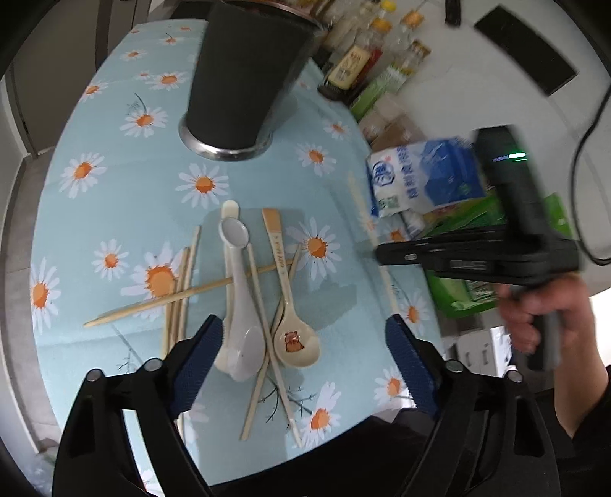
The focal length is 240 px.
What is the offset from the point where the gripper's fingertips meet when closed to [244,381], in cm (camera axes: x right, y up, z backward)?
(-5.1, -6.8, -3.9)

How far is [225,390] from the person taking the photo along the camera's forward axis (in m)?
0.16

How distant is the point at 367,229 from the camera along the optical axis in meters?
0.29

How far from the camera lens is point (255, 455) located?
145mm

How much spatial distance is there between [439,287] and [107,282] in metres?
0.39

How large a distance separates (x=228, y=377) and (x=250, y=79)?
24.4cm

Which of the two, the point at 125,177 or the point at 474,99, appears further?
the point at 474,99

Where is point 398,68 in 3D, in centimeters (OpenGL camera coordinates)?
(15.3, 31.1, -27.9)

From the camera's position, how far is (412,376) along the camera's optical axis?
7.7 cm

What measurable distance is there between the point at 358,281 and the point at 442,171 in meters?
0.19

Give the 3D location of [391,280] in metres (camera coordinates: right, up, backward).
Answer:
(0.106, -0.031, -0.281)

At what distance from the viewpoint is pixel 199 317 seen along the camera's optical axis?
0.563ft

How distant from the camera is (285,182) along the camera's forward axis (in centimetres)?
25.8

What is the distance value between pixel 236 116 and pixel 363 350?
0.27 meters

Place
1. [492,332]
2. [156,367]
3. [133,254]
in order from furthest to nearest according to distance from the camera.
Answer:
[492,332] > [133,254] > [156,367]

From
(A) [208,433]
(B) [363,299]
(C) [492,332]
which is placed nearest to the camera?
(A) [208,433]

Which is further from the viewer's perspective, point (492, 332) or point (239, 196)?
point (492, 332)

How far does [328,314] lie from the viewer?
0.23 metres

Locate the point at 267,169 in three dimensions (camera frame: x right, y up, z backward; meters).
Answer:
(-0.045, 0.097, -0.253)

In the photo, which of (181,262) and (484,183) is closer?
(181,262)

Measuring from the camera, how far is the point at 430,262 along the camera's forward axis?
0.15m

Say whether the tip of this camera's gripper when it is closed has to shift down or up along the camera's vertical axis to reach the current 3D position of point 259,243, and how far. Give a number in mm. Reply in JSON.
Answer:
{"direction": "up", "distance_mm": 46}

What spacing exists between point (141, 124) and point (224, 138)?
0.12 metres

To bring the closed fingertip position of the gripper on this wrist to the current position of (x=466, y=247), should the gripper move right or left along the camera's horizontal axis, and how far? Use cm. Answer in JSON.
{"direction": "right", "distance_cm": 11.0}

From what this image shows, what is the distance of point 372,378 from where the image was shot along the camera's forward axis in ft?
0.73

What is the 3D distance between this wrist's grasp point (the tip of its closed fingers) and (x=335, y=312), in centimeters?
10.6

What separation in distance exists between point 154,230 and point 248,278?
0.315 feet
